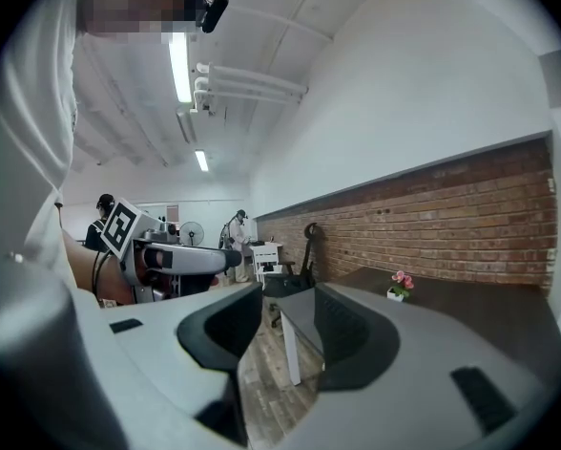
Check whether the distance from the camera to the spot at pixel (176, 137) is below 100 centimetres. Reply YES or NO.
NO
Check whether the distance from the camera to the spot at pixel (288, 324) is below 30 centimetres. Reply YES or NO.
NO
Check whether the distance from the camera to the spot at pixel (319, 85) is below 300 centimetres. Reply YES or NO.
YES
Check whether the distance from the camera to the spot at pixel (174, 176) is below 900 centimetres. Reply YES or NO.
YES
Check whether the distance from the camera to the spot at pixel (338, 197) is below 87 centimetres. Reply YES or NO.
NO
Check whether the distance from the camera to the spot at pixel (321, 195) is below 100 centimetres. Reply YES or NO.
NO
Depth estimate for the spot at pixel (257, 103), please. (Unit: cm) Don't use digits.
one hundred eighty-four centimetres
Compute the norm of the vector from the spot at pixel (338, 197) to the spot at pixel (257, 103). (Unit: cm) Don't use digits.
one hundred ninety-nine centimetres
